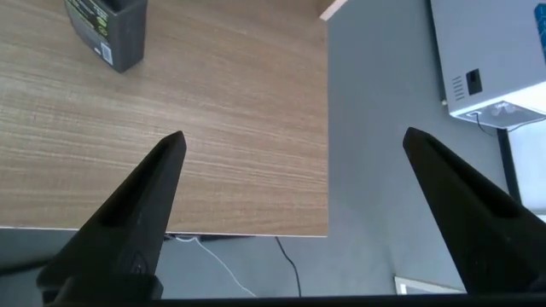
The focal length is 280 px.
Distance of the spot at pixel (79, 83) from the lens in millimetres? 273 millimetres
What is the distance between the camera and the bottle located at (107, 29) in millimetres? 232 millimetres
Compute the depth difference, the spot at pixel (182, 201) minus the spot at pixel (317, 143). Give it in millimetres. -98 millimetres
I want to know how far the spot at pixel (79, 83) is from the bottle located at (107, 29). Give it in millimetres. 75 millimetres
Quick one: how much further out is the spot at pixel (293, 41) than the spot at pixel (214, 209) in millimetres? 99 millimetres
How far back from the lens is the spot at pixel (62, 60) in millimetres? 270 millimetres
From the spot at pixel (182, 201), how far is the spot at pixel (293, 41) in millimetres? 273 millimetres
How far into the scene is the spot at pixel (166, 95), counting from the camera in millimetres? 309 millimetres
